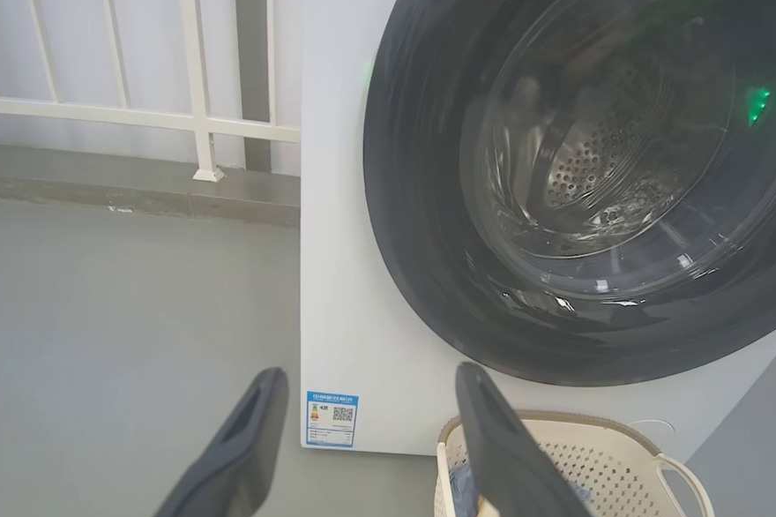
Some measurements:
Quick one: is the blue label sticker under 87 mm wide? yes
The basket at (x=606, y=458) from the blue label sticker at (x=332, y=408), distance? 358 mm
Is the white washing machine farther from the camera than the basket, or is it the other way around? the basket
